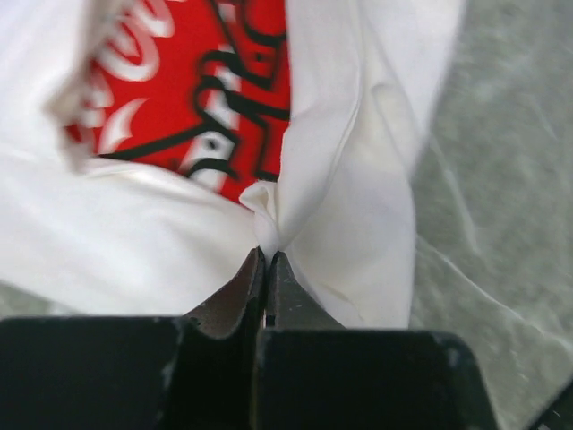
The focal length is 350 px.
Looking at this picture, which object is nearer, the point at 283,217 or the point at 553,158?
the point at 283,217

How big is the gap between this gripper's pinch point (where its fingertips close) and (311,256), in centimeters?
5.0

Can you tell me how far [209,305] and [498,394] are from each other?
0.750 feet

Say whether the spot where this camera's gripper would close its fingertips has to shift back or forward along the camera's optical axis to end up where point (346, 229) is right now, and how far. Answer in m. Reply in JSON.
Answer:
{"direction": "forward", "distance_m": 0.052}

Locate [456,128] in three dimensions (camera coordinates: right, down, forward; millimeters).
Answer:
(112, -58, 227)

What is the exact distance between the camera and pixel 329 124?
196 millimetres

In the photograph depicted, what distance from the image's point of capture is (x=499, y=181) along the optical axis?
0.749ft

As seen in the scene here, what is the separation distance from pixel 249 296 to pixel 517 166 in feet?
0.720

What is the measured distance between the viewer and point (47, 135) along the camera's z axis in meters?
0.201

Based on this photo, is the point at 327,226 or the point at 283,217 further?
the point at 327,226

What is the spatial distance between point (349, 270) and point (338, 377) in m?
0.176

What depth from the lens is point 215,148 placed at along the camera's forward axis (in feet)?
0.704

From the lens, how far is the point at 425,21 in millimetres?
222

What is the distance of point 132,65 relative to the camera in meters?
0.213

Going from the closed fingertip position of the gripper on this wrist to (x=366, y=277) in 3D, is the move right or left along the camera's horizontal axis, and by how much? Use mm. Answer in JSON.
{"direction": "right", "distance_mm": 53}

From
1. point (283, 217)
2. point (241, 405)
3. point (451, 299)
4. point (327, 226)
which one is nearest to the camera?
point (241, 405)

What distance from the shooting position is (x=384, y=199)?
0.209 metres

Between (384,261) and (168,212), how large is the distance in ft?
0.425

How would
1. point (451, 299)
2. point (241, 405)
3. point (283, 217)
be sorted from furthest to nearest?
point (451, 299)
point (283, 217)
point (241, 405)

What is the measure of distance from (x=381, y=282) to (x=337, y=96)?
0.112m

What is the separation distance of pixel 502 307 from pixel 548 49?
0.175 metres

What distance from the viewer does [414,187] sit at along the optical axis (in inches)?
8.84

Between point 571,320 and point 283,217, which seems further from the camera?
point 571,320

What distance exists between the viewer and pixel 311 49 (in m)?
0.207

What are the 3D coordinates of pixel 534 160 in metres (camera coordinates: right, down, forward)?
(0.165, -0.038, 0.230)

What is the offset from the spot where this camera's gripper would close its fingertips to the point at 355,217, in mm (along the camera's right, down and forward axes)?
(47, -18, 54)

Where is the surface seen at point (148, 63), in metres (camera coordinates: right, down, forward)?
(-0.084, -0.095, 0.213)
